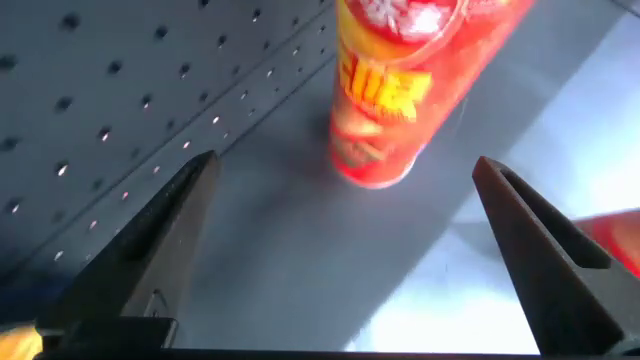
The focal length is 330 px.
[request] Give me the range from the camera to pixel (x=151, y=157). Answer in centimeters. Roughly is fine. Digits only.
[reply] 19
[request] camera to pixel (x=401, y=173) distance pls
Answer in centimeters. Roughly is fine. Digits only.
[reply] 22
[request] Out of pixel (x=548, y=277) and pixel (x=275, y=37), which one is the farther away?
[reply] pixel (x=275, y=37)
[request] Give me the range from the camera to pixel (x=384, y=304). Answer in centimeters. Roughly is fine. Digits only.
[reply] 21
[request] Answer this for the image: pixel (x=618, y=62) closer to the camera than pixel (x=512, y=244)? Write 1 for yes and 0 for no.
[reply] 0
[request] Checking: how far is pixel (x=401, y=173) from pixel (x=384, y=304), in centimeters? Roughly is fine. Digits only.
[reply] 9
